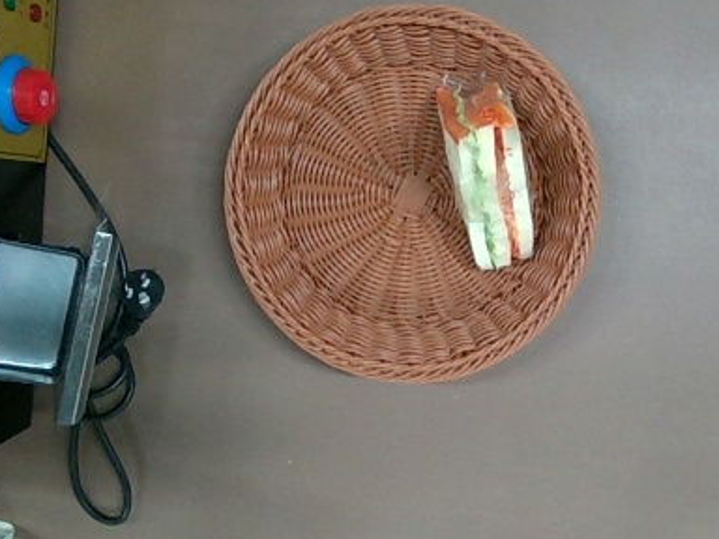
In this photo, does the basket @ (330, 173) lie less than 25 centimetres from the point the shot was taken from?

no

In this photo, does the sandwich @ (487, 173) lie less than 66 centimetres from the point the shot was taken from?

yes

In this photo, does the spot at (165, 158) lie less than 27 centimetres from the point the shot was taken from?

no

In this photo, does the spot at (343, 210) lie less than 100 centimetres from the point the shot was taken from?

yes

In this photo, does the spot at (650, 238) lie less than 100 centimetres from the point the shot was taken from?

yes

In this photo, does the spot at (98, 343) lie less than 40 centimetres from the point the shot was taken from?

no

